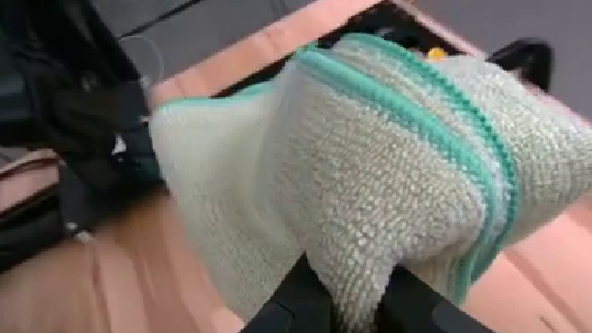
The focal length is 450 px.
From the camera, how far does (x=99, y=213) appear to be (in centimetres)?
44.8

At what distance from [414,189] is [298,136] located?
0.028 meters

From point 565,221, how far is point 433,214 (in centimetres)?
30.4

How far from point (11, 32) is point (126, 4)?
9.111ft

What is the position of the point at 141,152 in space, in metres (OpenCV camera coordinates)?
(-0.161, -0.014, 0.467)

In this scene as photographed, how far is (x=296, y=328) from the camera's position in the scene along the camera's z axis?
6.4cm

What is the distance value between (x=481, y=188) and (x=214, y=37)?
238.3cm

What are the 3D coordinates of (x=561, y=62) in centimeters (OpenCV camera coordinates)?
(97.1, -38.0, 162.1)

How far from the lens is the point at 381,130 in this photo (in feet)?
0.296

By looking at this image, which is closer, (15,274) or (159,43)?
(15,274)

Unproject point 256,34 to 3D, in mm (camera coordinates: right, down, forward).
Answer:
(-52, -176, 607)

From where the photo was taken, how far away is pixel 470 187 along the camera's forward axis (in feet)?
0.289

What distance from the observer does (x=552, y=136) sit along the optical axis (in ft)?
0.318

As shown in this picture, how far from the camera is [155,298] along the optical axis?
0.391 meters

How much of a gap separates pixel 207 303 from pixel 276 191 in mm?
300

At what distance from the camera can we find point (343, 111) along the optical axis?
0.307ft

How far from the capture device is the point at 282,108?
0.343ft

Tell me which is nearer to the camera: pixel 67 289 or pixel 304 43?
pixel 67 289

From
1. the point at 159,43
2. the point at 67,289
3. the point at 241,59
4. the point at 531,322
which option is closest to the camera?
the point at 531,322

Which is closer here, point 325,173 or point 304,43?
point 325,173

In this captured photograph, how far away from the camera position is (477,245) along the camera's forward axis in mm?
96

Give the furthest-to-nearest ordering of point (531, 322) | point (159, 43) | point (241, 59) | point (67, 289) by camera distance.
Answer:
point (159, 43), point (241, 59), point (67, 289), point (531, 322)

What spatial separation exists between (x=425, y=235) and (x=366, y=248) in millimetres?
12
